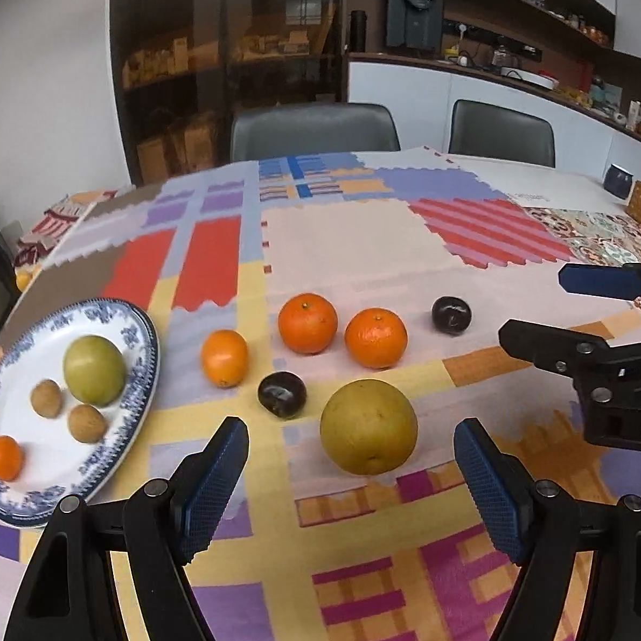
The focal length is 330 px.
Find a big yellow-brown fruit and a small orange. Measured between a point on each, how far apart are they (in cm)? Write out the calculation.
Big yellow-brown fruit: pixel (368, 425), depth ~ 14.1 cm
Small orange: pixel (377, 337), depth ~ 20.0 cm
Gap across the image ~ 3.9 cm
Depth gap = 20.0 - 14.1 = 5.9 cm
Distance = sqrt(gap across the image**2 + depth gap**2) = sqrt(3.9**2 + 5.9**2) = 7.1 cm
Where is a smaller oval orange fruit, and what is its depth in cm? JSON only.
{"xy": [224, 349], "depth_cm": 19.1}
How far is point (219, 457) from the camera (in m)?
0.088
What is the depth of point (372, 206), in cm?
40.2
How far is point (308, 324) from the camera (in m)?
0.208
